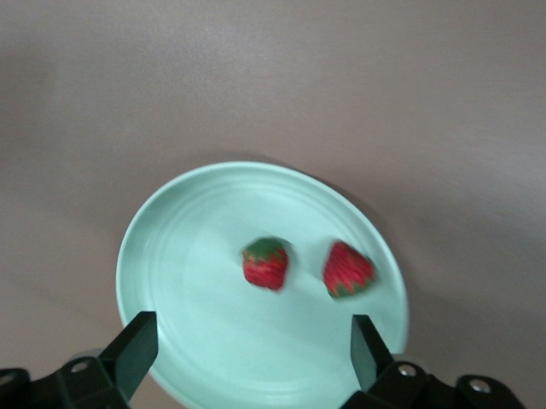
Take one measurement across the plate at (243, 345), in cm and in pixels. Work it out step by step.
Real span ≈ 19.5 cm
Edge pixels: (117, 285), (403, 285)
Span in the image = 403 - 117 = 286 px
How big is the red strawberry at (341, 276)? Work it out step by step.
Real span ≈ 3.1 cm
Edge pixels: (329, 294), (359, 253)
Span in the image = sqrt((359 - 329)^2 + (294 - 253)^2) = 51 px
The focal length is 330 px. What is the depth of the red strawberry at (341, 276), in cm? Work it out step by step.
Depth = focal length * real span / span in the image = 330 * 3.1 / 51 = 20.1 cm
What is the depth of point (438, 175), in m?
0.202
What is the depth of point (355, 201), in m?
0.216
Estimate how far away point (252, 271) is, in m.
0.208
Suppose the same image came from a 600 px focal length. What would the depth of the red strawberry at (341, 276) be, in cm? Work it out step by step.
Depth = focal length * real span / span in the image = 600 * 3.1 / 51 = 36.5 cm
